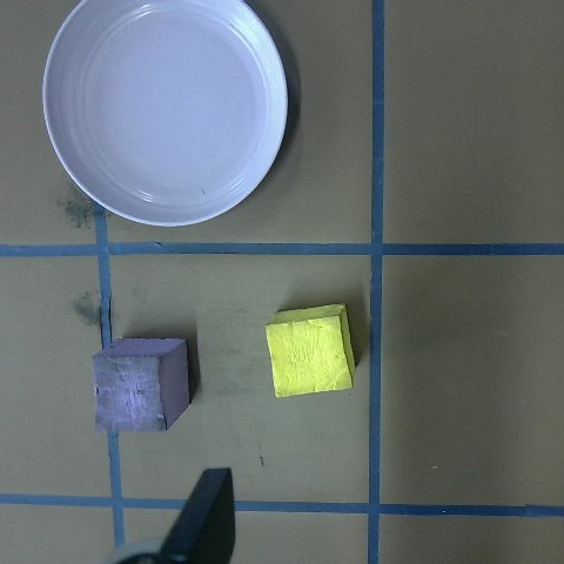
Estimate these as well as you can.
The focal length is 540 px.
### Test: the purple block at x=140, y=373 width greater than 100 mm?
No.

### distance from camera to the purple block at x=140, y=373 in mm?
430 mm.

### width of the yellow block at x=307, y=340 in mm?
63 mm.

